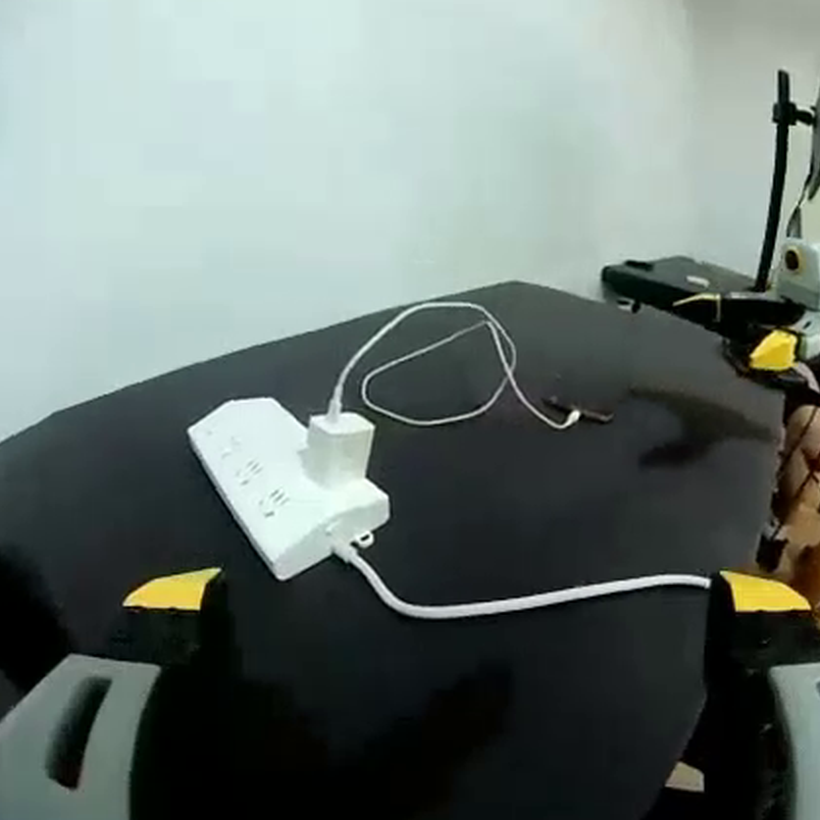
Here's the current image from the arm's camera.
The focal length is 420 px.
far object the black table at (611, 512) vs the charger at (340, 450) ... the black table
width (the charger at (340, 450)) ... 4.6 centimetres
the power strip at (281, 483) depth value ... 28.2 centimetres
